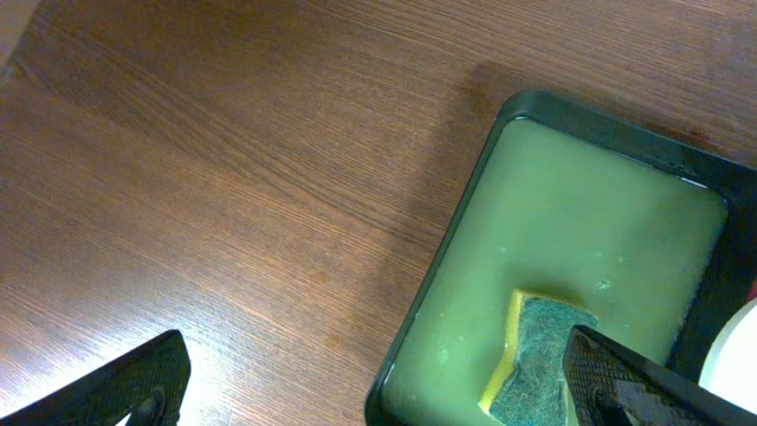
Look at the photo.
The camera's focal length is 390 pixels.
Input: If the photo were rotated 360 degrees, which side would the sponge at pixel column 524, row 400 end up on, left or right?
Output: right
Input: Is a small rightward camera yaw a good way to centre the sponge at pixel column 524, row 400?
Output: yes
